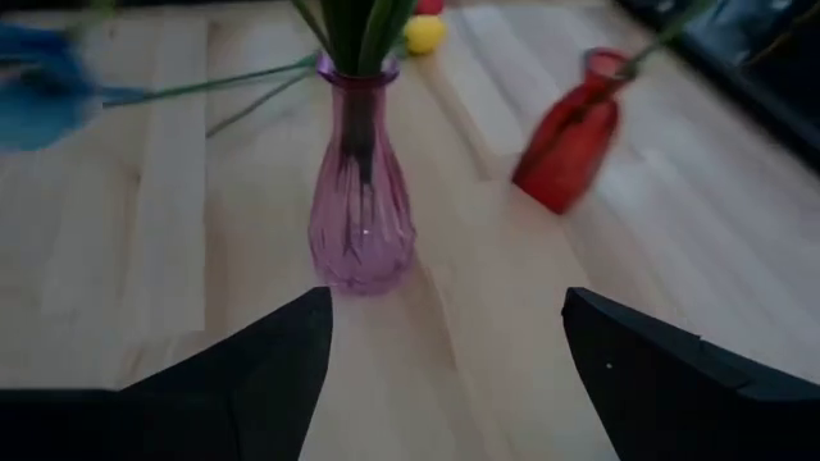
Operator: When shrinking the frame from the right edge only, which survives the crop longest, the pink vase at pixel column 363, row 231 or the red vase at pixel column 559, row 165?
1) the pink vase
2) the red vase
Robot: 1) the pink vase
Operator: The red vase at pixel column 559, row 165 lands on which side, right or left, if the image is flipped side-to-side?
1) right
2) left
Robot: 2) left
